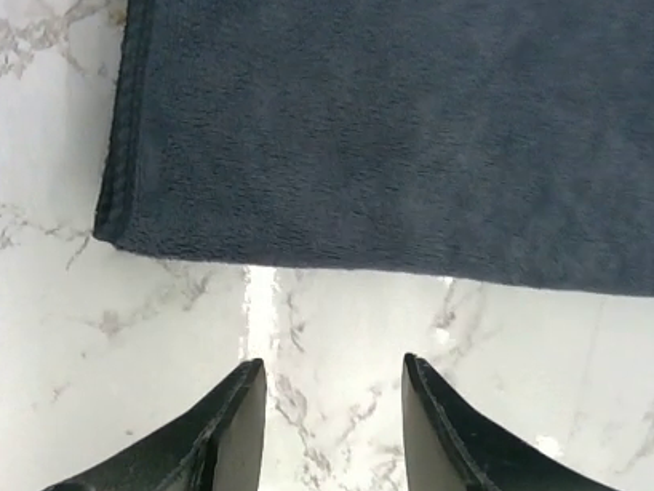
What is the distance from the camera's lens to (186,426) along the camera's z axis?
10.0cm

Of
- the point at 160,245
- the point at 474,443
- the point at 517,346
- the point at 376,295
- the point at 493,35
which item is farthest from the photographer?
the point at 517,346

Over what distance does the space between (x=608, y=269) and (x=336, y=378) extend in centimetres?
11.9

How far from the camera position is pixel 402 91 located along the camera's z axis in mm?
199

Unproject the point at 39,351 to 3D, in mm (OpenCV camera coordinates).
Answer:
(-89, 33, 193)

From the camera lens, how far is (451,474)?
82mm

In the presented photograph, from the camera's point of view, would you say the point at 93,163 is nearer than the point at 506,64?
Yes

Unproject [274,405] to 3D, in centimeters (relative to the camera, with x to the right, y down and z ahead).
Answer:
(-2.0, 5.9, 23.0)

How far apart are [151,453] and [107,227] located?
9.7cm

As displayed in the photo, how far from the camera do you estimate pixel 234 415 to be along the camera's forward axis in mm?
105

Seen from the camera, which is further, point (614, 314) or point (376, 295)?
point (614, 314)

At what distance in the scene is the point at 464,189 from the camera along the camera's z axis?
0.217m

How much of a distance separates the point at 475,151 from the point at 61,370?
0.504 feet

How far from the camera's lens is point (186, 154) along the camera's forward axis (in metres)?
0.177

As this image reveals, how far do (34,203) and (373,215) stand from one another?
4.01 inches

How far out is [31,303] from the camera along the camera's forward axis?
18.9cm

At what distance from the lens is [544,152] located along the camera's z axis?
226 mm

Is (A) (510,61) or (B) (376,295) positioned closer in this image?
(A) (510,61)

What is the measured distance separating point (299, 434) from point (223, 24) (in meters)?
0.148

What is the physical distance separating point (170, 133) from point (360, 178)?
0.060 metres

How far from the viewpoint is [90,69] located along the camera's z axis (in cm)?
17.8

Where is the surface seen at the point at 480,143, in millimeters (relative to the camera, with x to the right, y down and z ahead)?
(52, -34, 215)

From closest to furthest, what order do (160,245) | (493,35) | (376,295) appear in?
(160,245) < (493,35) < (376,295)
